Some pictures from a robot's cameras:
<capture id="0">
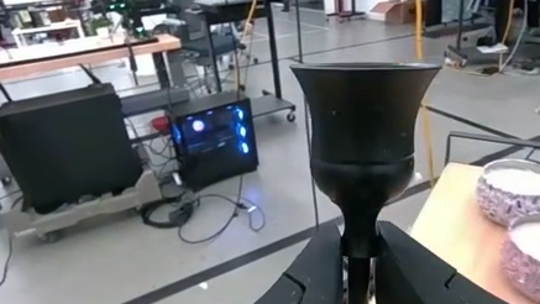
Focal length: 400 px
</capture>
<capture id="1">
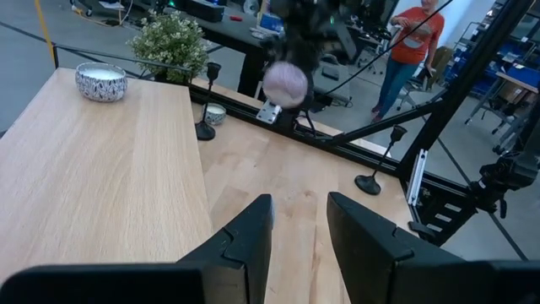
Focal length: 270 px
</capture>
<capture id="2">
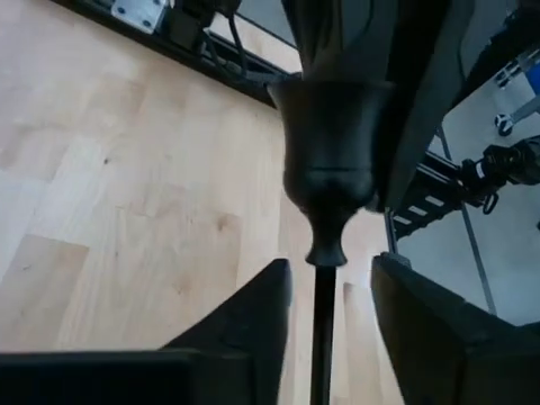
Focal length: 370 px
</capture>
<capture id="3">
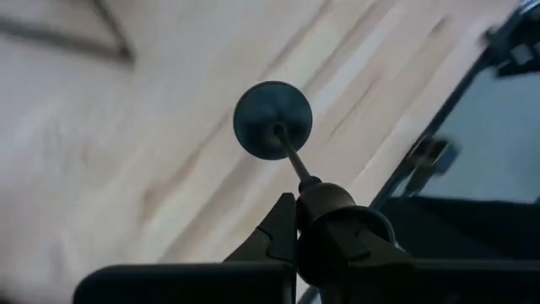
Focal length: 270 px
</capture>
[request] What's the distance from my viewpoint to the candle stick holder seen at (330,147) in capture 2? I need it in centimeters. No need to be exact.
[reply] 8 centimeters.
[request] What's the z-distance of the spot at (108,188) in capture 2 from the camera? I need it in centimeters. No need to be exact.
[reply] 36 centimeters.
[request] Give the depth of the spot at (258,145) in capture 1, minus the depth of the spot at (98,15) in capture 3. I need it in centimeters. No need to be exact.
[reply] 43 centimeters.
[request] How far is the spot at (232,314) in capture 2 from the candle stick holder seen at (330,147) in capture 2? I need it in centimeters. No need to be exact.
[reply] 4 centimeters.
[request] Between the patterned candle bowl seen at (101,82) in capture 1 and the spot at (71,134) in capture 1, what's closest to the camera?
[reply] The spot at (71,134) in capture 1.
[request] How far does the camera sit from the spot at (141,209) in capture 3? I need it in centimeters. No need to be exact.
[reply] 29 centimeters.
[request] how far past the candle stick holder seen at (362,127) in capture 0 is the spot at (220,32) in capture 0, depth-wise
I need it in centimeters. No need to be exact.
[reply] 346 centimeters.
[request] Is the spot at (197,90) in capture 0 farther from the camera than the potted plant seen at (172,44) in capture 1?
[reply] Yes.
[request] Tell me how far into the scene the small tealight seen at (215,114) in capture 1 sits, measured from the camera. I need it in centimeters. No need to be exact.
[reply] 69 centimeters.
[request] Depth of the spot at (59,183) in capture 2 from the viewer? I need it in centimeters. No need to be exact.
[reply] 34 centimeters.
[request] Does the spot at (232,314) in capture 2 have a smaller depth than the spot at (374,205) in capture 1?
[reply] Yes.
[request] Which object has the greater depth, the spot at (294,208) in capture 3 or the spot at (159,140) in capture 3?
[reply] The spot at (159,140) in capture 3.
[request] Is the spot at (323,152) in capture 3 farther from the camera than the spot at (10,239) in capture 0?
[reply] No.
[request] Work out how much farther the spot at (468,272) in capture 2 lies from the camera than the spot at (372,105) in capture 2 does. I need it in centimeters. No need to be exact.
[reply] 204 centimeters.
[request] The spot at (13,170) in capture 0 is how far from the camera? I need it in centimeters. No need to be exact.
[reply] 216 centimeters.
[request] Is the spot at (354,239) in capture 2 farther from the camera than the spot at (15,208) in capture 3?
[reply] Yes.
